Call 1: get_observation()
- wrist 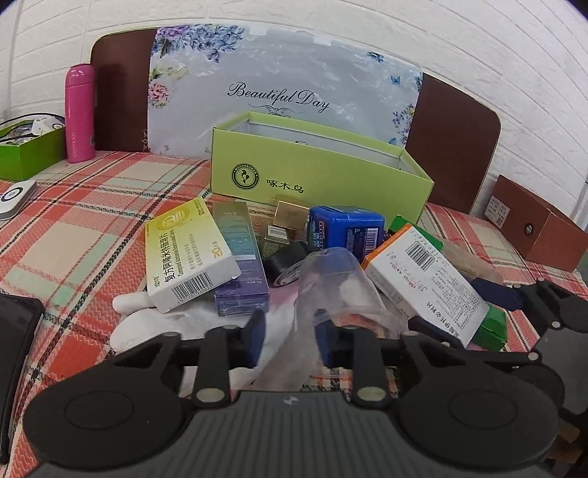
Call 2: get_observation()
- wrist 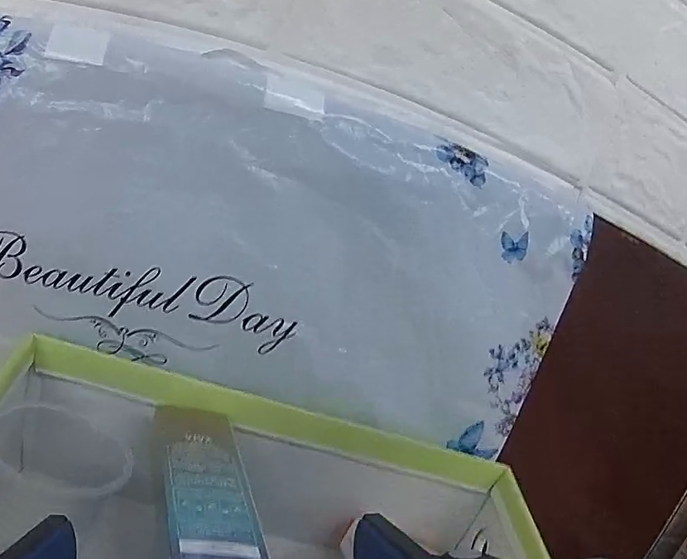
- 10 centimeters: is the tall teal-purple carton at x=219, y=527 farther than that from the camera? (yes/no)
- yes
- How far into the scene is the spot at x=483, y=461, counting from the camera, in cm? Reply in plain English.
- Close to 33.9 centimeters.
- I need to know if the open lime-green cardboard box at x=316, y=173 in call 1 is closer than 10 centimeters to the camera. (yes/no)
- no
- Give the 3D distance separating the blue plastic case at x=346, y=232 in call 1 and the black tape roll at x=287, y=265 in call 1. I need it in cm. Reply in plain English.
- About 5.8 centimeters apart.
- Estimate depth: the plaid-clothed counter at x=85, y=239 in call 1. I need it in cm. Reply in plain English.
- 22.9 centimeters from the camera.
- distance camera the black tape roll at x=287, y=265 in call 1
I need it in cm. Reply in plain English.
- Around 22.1 centimeters.
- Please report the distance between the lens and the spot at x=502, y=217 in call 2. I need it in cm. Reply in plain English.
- Depth: 33.0 centimeters.
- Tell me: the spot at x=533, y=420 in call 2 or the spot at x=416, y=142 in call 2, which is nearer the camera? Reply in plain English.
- the spot at x=416, y=142 in call 2
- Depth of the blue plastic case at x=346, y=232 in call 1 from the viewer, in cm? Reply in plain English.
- It's 23.0 centimeters away.
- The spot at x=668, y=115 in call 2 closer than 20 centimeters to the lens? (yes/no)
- no
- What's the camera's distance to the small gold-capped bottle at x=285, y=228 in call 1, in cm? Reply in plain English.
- It's about 26.4 centimeters away.
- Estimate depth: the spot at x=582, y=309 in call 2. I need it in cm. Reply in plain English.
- It's about 36.0 centimeters away.
